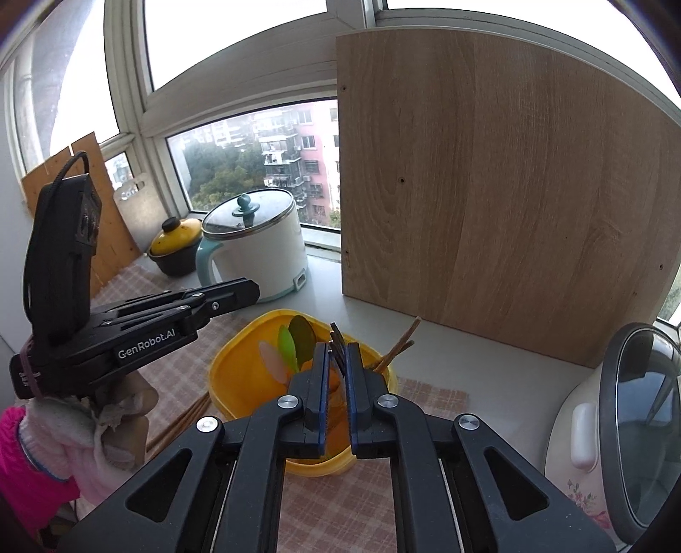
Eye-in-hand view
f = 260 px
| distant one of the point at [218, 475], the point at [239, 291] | the point at [239, 291] |
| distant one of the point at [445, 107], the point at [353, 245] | the point at [353, 245] |
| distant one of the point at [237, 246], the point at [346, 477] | the point at [237, 246] |
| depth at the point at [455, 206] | 28.5 cm |
